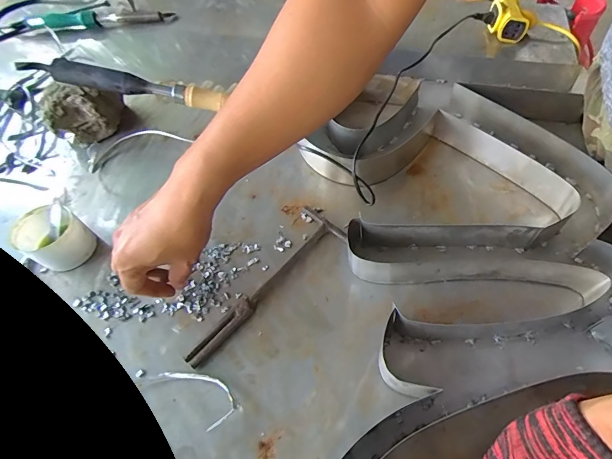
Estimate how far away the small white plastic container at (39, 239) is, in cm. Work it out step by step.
Edge pixels: (21, 216), (84, 263)
Actual size across the view: about 9.6 cm
Size in pixels = sqrt((84 - 21)^2 + (263 - 216)^2) = 79 px
Focal length: about 380 px
Depth = focal length * actual size / size in pixels = 380 * 9.6 / 79 = 46.2 cm
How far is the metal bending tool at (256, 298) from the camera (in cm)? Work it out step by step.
Edge pixels: (185, 360), (339, 227)
Actual size across the view: about 24.0 cm
Size in pixels = sqrt((339 - 185)^2 + (360 - 227)^2) = 203 px
Depth = focal length * actual size / size in pixels = 380 * 24.0 / 203 = 44.9 cm
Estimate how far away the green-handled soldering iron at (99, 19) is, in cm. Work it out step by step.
Edge pixels: (22, 22), (176, 16)
Actual size across the view: about 30.4 cm
Size in pixels = sqrt((176 - 22)^2 + (22 - 16)^2) = 154 px
Depth = focal length * actual size / size in pixels = 380 * 30.4 / 154 = 75.0 cm
